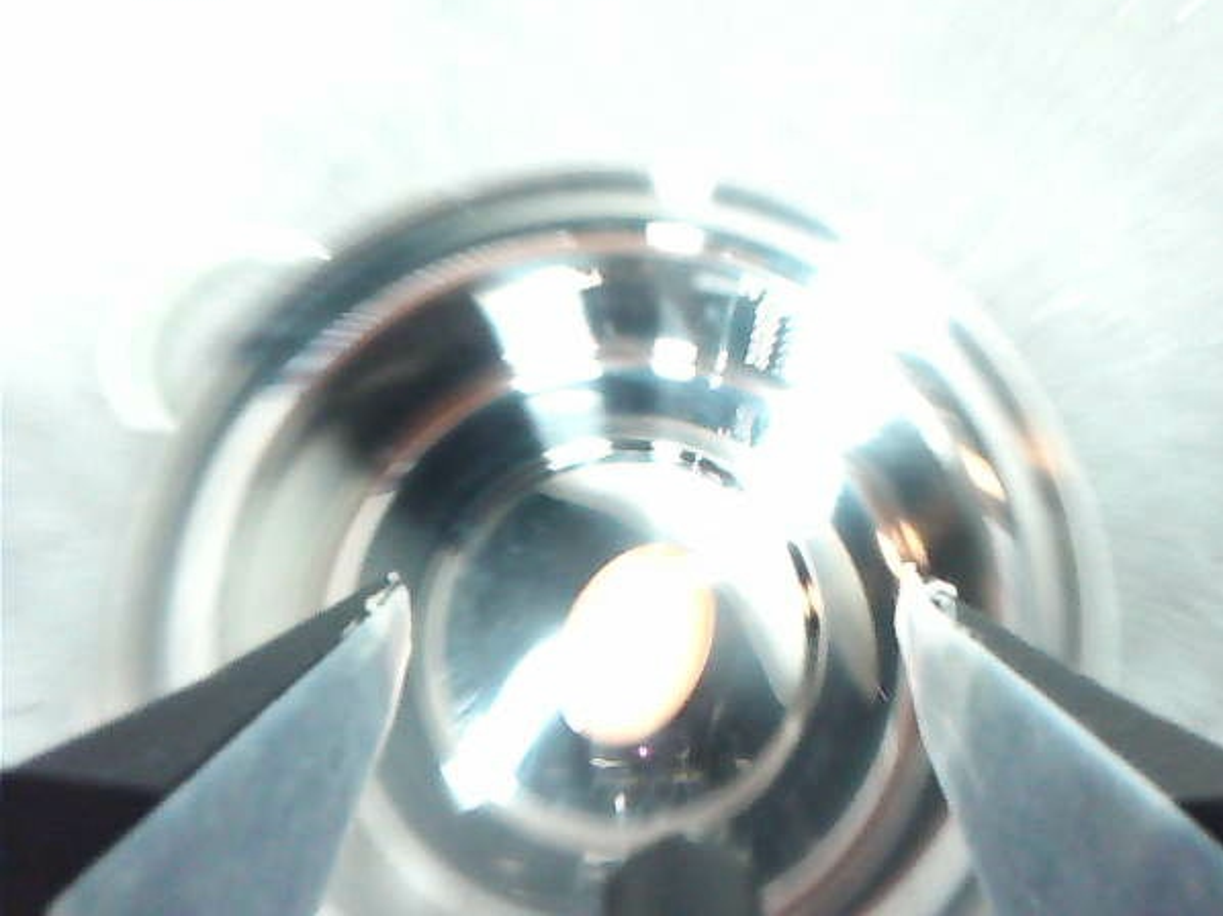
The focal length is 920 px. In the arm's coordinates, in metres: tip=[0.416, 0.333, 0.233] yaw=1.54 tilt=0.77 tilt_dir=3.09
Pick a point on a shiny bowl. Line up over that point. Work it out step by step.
Shiny bowl: at (647, 424)
Spot straight below the gripper: (650, 722)
Error right in the image ≈ -0.003 m
Error up in the image ≈ 0.104 m
Image right, in the arm's axes = (cos(yaw), sin(yaw)) = (cos(1.54), sin(1.54)) = (0.031, 1.000)
Image up, in the arm's axes = (-sin(yaw), cos(yaw)) = (-1.000, 0.031)
Move = error right · image right + error up · image up = -0.003 · (0.031, 1.000) + 0.104 · (-1.000, 0.031) = (-0.104, 0.000) m
New position = tip + move = (0.416, 0.333) + (-0.104, 0.000) = (0.312, 0.333) m
Length of the move = √((-0.104)² + 0.000²) = 0.104 m
Lined up before moving (within 0.02 m)? 0.104 ≥ 0.02, so no
